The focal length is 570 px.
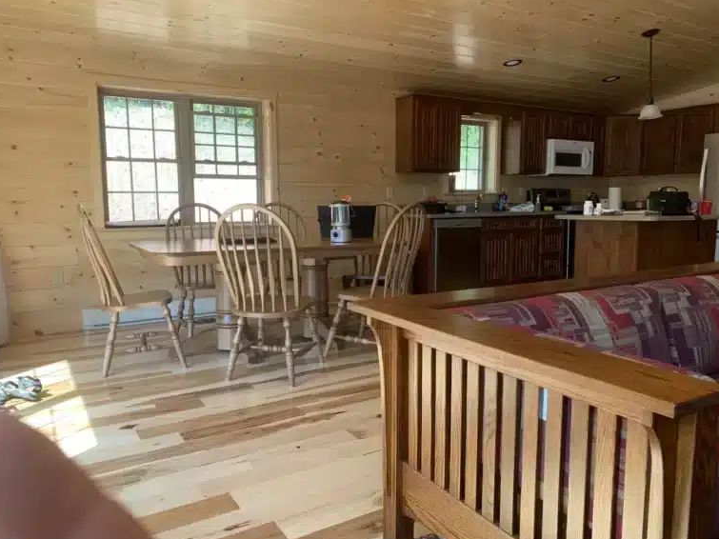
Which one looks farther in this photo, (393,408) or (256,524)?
(256,524)

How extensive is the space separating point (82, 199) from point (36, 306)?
87cm

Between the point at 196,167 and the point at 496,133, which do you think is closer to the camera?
the point at 196,167

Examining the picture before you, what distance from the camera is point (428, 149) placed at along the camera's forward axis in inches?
219

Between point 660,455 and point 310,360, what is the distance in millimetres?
2798

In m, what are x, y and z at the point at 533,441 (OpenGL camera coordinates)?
(0.34, -0.33, -1.09)

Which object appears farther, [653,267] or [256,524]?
[653,267]

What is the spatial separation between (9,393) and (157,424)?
2.93ft

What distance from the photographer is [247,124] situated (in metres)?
5.00

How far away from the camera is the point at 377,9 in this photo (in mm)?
3918

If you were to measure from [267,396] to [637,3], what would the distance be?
3825mm

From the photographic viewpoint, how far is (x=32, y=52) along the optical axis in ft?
13.1

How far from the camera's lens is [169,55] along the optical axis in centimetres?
439

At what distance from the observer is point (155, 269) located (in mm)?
4661

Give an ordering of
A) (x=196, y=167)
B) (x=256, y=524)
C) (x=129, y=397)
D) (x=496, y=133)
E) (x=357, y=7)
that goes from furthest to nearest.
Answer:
(x=496, y=133), (x=196, y=167), (x=357, y=7), (x=129, y=397), (x=256, y=524)

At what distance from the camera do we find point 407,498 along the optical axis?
59.8 inches

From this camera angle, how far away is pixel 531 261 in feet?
19.8

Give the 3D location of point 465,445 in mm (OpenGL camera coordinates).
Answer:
(243, -403, -1297)

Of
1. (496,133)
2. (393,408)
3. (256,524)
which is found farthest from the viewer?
(496,133)

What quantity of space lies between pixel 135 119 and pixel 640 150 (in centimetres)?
543

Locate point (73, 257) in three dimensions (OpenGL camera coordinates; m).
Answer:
(-2.19, 0.09, -4.34)

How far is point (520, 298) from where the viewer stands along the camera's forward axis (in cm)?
169

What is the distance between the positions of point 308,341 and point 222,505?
2.12m
